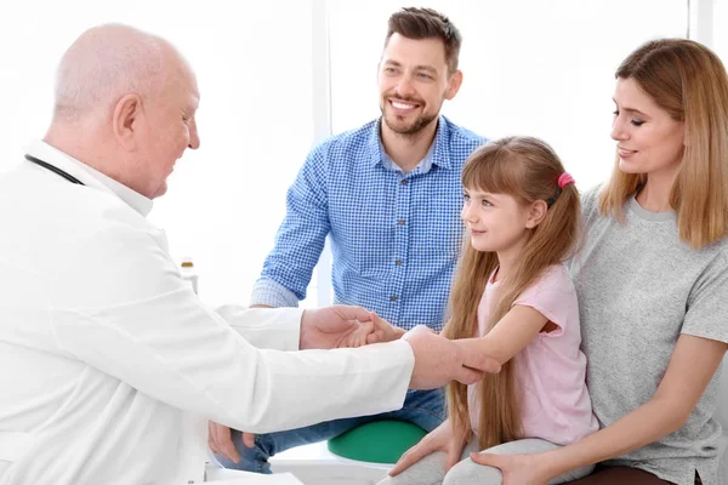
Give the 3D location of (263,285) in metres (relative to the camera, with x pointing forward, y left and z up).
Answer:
(2.71, 0.29, -0.13)

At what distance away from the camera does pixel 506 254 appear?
211cm

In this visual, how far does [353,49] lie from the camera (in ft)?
12.3

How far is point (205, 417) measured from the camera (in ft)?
5.65

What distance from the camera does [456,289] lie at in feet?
7.20

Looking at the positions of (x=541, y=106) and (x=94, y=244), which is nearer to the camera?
(x=94, y=244)

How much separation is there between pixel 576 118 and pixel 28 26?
221cm

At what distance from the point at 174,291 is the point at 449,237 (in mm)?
1349

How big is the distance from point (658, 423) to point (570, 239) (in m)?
0.44

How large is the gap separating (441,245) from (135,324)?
142cm

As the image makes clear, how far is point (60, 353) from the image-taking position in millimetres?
1514

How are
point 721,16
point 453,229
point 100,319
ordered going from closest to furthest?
point 100,319 → point 453,229 → point 721,16

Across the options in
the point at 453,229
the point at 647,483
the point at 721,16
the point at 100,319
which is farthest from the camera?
the point at 721,16

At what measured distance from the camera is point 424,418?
102 inches

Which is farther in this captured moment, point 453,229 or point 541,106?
point 541,106

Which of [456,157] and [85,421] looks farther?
[456,157]

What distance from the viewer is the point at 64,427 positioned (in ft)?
4.94

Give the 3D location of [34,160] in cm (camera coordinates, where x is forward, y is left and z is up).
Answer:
(161, 57, 14)

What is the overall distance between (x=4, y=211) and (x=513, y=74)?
8.40 ft

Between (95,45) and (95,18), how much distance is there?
2.19m

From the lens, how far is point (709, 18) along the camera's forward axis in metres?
3.64

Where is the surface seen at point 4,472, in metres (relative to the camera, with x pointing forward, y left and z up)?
(1.46, 0.57, -0.36)

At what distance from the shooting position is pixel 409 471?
2.08 metres
